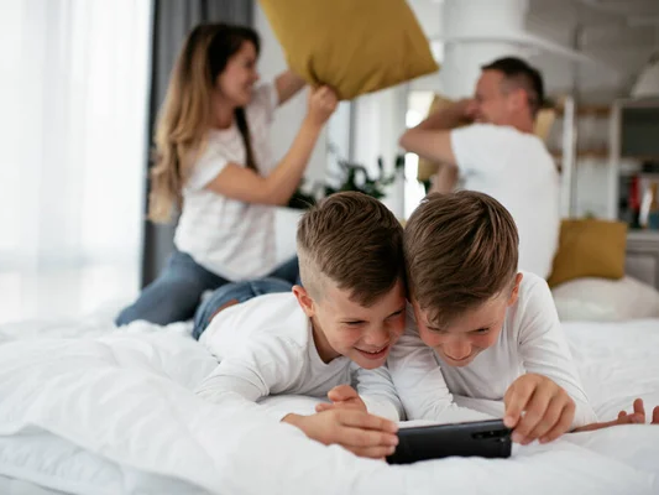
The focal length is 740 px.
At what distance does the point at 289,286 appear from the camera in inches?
75.1

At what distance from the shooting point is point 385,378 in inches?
48.0

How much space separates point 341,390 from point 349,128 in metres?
4.46

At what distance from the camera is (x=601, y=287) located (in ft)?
8.55

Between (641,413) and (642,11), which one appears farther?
(642,11)

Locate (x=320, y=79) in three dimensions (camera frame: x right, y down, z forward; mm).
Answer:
(-25, -481, 2113)

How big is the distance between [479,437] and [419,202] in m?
0.38

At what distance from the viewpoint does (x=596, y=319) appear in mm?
2455

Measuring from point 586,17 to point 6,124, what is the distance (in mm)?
3880

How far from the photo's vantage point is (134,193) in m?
3.13

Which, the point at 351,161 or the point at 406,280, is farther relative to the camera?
the point at 351,161

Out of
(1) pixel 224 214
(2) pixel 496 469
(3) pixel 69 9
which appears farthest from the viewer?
(3) pixel 69 9

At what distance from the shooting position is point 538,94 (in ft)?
8.06

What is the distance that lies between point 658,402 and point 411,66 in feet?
3.88

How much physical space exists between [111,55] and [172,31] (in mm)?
396

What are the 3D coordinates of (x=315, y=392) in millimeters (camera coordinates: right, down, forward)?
(-23, 247, 1253)

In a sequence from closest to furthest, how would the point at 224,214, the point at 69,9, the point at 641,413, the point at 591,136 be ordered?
1. the point at 641,413
2. the point at 224,214
3. the point at 69,9
4. the point at 591,136

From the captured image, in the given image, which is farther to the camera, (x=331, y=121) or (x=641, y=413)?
(x=331, y=121)

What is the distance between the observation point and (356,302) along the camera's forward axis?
42.3 inches

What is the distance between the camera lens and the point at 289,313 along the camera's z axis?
1406 millimetres

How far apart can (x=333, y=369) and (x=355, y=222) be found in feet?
0.91

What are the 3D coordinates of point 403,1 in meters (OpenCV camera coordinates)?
(0.21, -0.69, 2.08)

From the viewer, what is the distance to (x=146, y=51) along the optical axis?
3.16 metres
